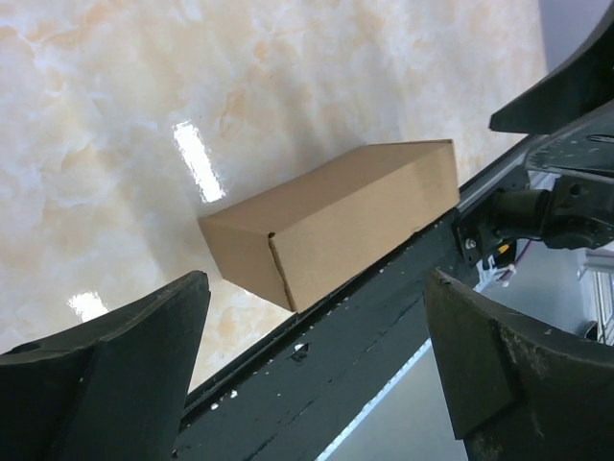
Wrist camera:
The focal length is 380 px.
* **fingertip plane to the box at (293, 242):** 0.048 m
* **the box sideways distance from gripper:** left by 0.012 m
